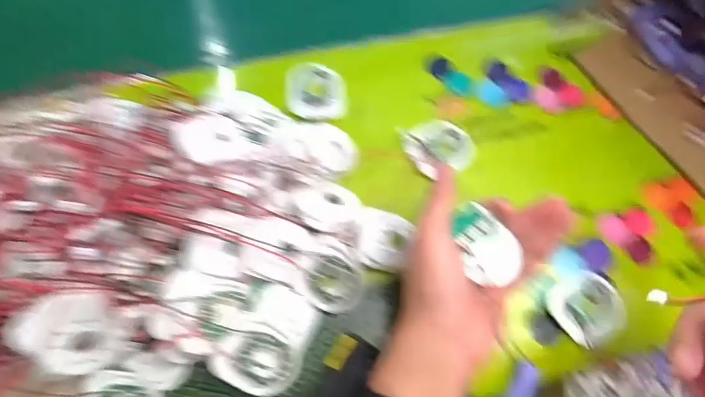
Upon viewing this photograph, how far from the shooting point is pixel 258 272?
0.312 metres

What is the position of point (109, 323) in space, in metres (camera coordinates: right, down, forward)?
(-0.146, 0.075, 0.257)

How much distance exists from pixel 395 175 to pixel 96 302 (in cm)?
23.9

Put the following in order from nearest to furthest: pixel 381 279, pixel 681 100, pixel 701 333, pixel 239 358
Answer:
pixel 701 333
pixel 239 358
pixel 381 279
pixel 681 100

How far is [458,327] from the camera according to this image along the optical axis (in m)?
0.282

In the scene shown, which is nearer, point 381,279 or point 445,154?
point 381,279

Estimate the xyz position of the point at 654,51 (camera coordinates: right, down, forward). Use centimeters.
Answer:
(32.2, -15.6, 45.5)

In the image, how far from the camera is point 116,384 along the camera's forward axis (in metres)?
0.302

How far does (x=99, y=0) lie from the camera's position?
0.939m

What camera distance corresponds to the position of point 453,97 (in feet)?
1.401

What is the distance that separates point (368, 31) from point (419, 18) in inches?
5.49

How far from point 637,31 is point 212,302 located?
51.3 cm

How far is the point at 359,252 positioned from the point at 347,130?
116 mm

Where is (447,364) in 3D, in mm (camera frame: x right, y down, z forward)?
(61, 106, 273)

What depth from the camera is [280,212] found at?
32.9cm

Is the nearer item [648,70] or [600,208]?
[600,208]

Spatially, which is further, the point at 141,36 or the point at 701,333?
the point at 141,36

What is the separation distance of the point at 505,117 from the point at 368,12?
0.836m

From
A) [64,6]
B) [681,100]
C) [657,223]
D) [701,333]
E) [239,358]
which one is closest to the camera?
[701,333]

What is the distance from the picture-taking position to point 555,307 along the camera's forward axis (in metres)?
0.344

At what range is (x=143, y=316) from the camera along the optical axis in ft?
0.908

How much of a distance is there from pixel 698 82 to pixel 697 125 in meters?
0.049

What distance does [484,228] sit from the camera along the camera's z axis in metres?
0.311
